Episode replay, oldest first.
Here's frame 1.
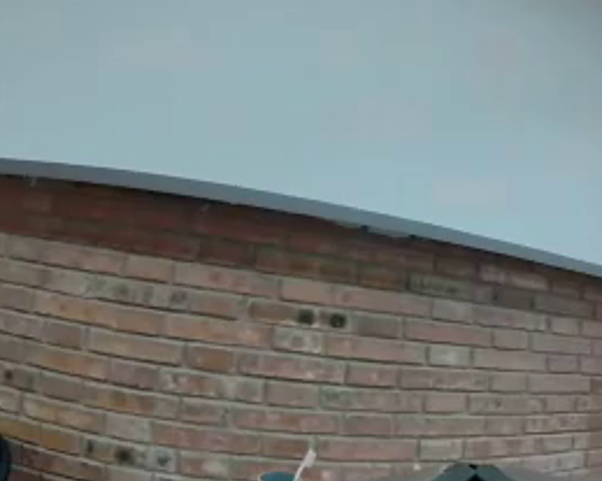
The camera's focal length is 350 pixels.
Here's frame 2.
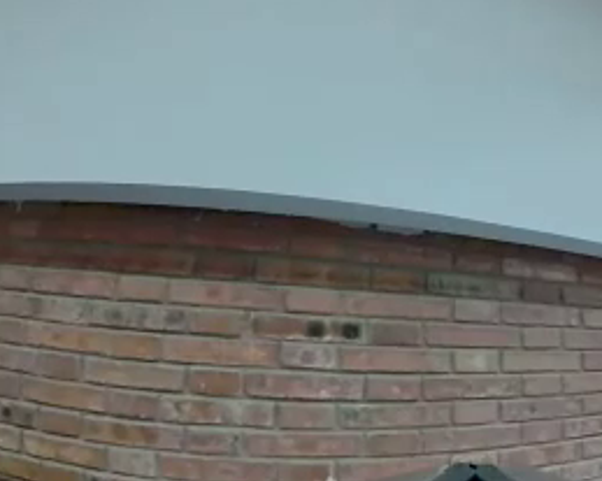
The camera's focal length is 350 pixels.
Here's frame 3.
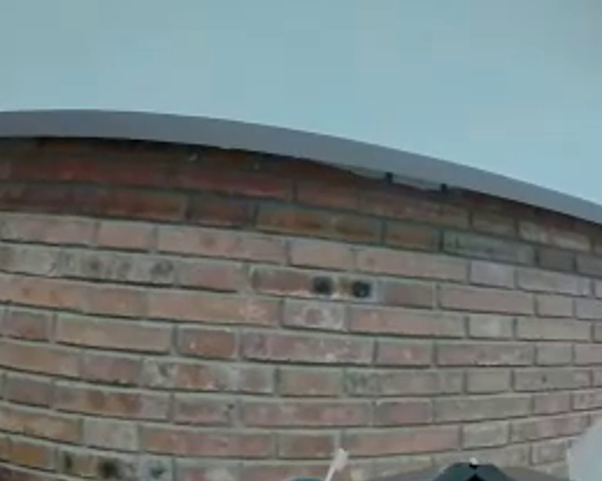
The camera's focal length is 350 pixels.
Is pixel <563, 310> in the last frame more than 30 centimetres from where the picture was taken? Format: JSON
{"value": true}

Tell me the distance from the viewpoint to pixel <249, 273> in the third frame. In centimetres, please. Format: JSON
{"value_cm": 67.5}

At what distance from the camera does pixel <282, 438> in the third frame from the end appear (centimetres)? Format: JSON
{"value_cm": 74.8}

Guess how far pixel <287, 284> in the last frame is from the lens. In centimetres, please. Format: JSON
{"value_cm": 66.9}

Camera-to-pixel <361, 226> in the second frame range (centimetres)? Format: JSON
{"value_cm": 78.6}

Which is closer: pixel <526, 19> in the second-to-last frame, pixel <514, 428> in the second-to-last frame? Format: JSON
{"value": "pixel <514, 428> in the second-to-last frame"}

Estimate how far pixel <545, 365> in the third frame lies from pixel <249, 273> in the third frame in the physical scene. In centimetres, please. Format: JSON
{"value_cm": 65.6}

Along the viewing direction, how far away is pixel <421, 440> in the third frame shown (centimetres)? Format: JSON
{"value_cm": 59.2}

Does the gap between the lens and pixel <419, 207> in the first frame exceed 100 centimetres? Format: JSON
{"value": false}

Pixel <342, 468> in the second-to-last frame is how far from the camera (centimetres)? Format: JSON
{"value_cm": 63.9}

